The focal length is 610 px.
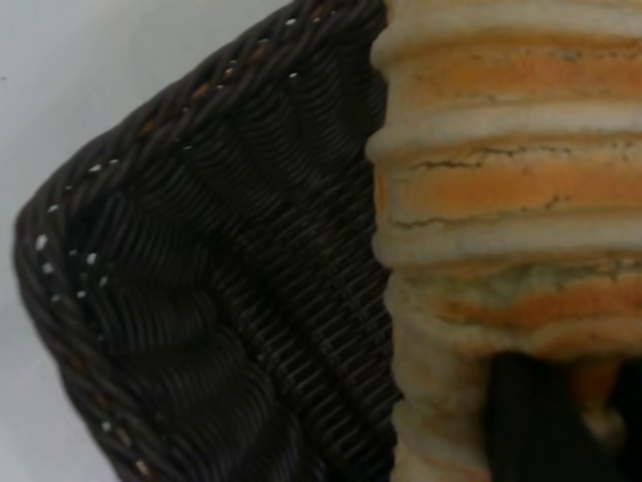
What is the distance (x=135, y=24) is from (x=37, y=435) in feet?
0.633

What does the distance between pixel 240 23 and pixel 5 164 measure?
0.127 m

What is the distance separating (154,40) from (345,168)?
10.9cm

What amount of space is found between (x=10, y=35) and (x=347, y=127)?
0.168 m

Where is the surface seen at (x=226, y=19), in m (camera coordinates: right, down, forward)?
(-0.048, -0.108, 0.292)

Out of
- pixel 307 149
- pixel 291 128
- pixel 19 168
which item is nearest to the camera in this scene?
pixel 291 128

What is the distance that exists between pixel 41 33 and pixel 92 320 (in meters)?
0.173

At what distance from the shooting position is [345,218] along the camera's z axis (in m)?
0.276

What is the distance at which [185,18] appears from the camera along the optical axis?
0.293 m

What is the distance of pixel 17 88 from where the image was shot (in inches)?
11.42

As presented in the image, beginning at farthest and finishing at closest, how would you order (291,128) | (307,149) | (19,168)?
(19,168), (307,149), (291,128)

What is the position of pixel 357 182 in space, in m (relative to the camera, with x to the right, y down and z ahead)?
(0.013, -0.030, 0.278)

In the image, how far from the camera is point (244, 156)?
9.51 inches

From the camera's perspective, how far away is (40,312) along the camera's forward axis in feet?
0.577

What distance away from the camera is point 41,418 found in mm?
275

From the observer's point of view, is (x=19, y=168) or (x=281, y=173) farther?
(x=19, y=168)

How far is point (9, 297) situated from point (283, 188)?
0.134m

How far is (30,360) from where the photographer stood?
0.911ft

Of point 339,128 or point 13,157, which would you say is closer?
point 339,128

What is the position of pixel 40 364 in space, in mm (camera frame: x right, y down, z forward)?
(-128, 52, 278)

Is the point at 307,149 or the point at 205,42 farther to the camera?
the point at 205,42

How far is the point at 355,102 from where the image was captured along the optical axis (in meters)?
0.251

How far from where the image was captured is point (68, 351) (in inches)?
6.91
